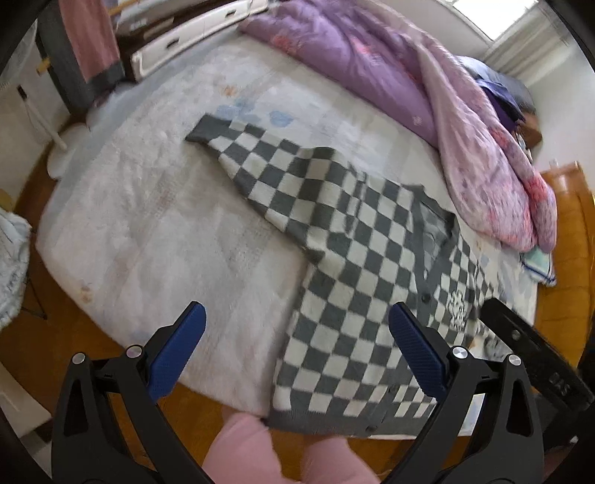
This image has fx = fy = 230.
- Work out how far pixel (241,128) is from pixel (364,171). (Unit: centimetres) Leave out the unit.
= 32.3
- Who is nearer to the camera, pixel (309,388) or pixel (372,229)?
= pixel (309,388)
- Depth estimate for pixel (336,285), please. (Unit: centimetres) Leave out the unit.
= 45.6
- depth from camera for pixel (364,171)
(Unit: centimetres) Leave out the unit.
= 55.7
- Depth of pixel (241,128) from the viewer? (Unit: centimetres) Leave out the unit.
= 47.6
- What distance is pixel (270,285) from the camera at? (Unit: centimetres) Leave out the unit.
= 43.5
- In three-dimensional space, how far apart are pixel (343,349) and pixel (270,285)? (Unit: centimetres) Leave out the unit.
= 20.3
- How much distance separates the camera from pixel (343,349)? (Unit: centimetres) Leave out the unit.
= 43.0
